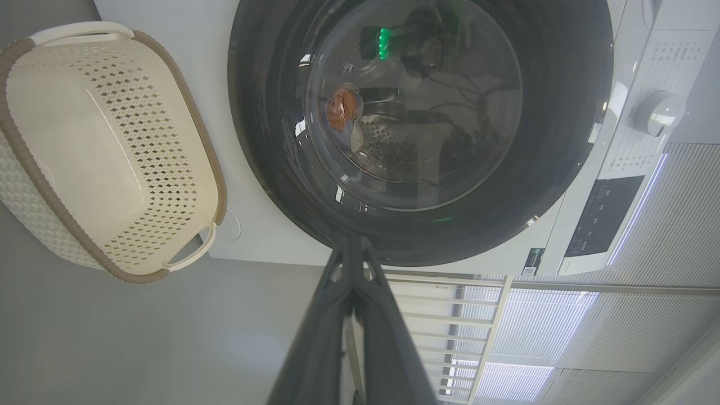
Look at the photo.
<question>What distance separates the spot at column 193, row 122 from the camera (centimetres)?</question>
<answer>Somewhere near 39.4 cm.</answer>
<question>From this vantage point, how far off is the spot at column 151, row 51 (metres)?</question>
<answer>Around 0.319 m.</answer>
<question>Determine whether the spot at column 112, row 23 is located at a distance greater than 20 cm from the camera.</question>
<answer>Yes</answer>
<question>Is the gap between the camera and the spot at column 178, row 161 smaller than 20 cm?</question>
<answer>No</answer>
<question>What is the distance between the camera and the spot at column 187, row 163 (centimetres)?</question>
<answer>It's about 42.9 cm away.</answer>
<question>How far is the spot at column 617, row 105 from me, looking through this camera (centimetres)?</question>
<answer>I'd say 32.4 cm.</answer>
